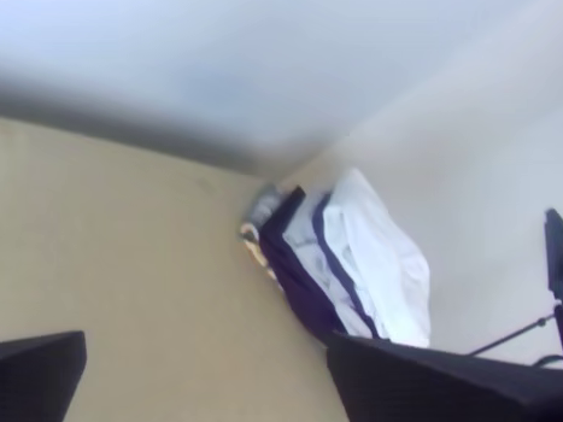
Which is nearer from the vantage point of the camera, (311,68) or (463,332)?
(311,68)

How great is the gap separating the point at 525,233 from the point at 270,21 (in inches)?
59.56

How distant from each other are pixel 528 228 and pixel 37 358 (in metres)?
1.917

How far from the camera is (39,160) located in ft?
1.263

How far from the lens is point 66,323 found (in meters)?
0.319

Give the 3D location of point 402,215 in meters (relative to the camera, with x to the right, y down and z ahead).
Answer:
(0.556, 0.014, 1.859)

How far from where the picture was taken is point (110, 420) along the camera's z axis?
0.986 ft

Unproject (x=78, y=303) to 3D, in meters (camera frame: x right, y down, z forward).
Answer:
(-0.183, 0.084, 0.340)

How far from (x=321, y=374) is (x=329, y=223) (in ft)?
0.738

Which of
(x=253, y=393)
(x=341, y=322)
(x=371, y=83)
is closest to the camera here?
(x=253, y=393)

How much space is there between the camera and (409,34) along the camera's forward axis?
0.816 meters

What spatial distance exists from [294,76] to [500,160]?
129.8cm

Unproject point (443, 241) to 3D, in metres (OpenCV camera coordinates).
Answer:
(0.738, 0.127, 1.786)

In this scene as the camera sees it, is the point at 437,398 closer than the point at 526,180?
Yes

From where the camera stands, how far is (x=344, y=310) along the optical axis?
595 millimetres

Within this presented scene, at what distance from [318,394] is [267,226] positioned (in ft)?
0.848

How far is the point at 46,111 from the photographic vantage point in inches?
23.00

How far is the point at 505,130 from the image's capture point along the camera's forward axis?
1626 mm

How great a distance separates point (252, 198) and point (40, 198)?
381 mm

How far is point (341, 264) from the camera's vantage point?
57.7 centimetres

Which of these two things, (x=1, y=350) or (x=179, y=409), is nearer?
(x=1, y=350)

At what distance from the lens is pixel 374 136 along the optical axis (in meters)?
1.157

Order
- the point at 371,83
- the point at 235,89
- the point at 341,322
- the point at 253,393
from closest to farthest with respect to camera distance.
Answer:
1. the point at 253,393
2. the point at 341,322
3. the point at 235,89
4. the point at 371,83
